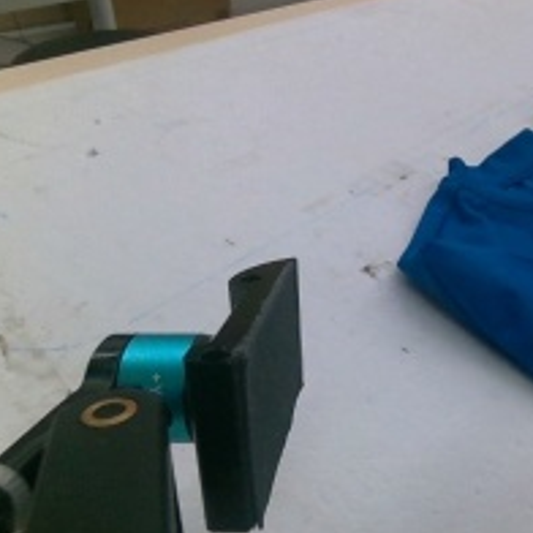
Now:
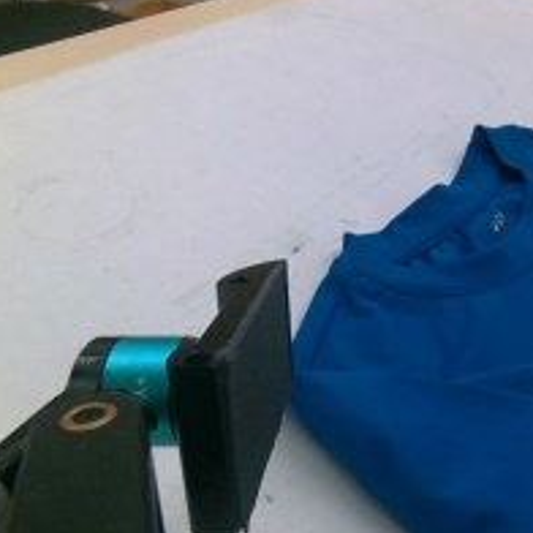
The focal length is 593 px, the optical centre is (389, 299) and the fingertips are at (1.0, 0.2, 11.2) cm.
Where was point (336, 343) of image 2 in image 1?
[451, 239]
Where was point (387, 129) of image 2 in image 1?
[472, 93]
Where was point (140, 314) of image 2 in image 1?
[272, 218]
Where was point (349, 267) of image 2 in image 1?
[457, 183]
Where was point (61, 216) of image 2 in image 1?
[195, 147]
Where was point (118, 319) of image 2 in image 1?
[255, 220]
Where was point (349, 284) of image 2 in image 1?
[459, 195]
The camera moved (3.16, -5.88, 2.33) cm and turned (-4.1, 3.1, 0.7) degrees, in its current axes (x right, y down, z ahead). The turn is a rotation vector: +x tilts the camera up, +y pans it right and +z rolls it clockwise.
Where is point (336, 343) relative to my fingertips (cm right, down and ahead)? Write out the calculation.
Same point in image 1: (451, 239)
Lens distortion: small
Corrected for the turn = (451, 239) rotated by (4.1, -3.1, -0.7) degrees = (418, 196)
Shift in y = 196 − 343 = -147 px
Pixels from centre = 196 − 299 = -103 px
Depth = (focal length × move down − pixels from centre × move ahead) ÷ shift = (593 × (-5.88) − (-103) × 2.33) ÷ (-147) = (-3486.84 − (-239.99)) ÷ (-147) = -3246.85 ÷ (-147) = 22.1 cm
Right of the camera = (x − centre x) × depth ÷ focal length = (336 − 389) × 22.1 ÷ 593 = -2.0 cm
Down from the camera = (y − centre y) × depth ÷ focal length = (343 − 299) × 22.1 ÷ 593 = 1.6 cm
From the fingertips = (right, down, depth) − fingertips = (-2.0, 1.6, 22.1) − (1.0, 0.2, 11.2) = (-3.0, 1.4, 10.9) cm
Would the fingertips close on that exact spot? no
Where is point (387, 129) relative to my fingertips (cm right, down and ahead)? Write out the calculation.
Same point in image 1: (472, 93)
Lens distortion: small
Corrected for the turn = (472, 93) rotated by (4.1, -3.1, -0.7) degrees = (439, 45)
Shift in y = 45 − 129 = -84 px
Pixels from centre = 45 − 299 = -254 px
Depth = (focal length × move down − pixels from centre × move ahead) ÷ shift = (593 × (-5.88) − (-254) × 2.33) ÷ (-84) = (-3486.84 − (-591.82)) ÷ (-84) = -2895.02 ÷ (-84) = 34.5 cm
Right of the camera = (x − centre x) × depth ÷ focal length = (387 − 389) × 34.5 ÷ 593 = -0.1 cm
Down from the camera = (y − centre y) × depth ÷ focal length = (129 − 299) × 34.5 ÷ 593 = -9.9 cm
From the fingertips = (right, down, depth) − fingertips = (-0.1, -9.9, 34.5) − (1.0, 0.2, 11.2) = (-1.1, -10.1, 23.3) cm
Would the fingertips close on that exact spot? no
